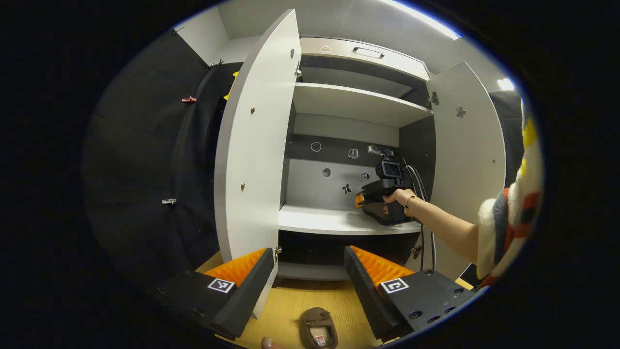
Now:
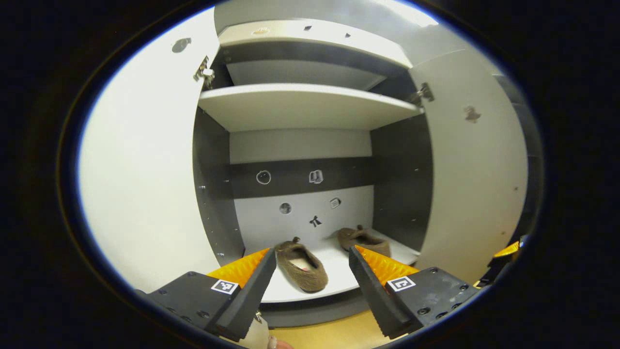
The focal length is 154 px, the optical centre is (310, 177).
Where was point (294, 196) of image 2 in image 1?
[335, 164]
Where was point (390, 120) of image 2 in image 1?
[412, 120]
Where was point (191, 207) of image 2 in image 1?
[282, 136]
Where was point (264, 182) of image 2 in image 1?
[316, 150]
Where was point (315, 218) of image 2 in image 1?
[347, 185]
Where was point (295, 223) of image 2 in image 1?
[331, 186]
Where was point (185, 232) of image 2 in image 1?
[278, 144]
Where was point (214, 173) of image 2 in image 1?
[287, 133]
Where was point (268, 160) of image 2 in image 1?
[322, 136]
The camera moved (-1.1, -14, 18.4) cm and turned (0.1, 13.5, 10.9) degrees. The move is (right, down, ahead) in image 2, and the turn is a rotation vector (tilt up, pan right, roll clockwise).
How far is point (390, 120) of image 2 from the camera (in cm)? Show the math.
Same point in image 1: (412, 120)
Lens distortion: too large to triangulate
Estimated depth ≈ 41.1 cm
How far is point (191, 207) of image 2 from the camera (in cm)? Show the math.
Same point in image 1: (282, 136)
Lens distortion: too large to triangulate
Estimated depth ≈ 16.4 cm
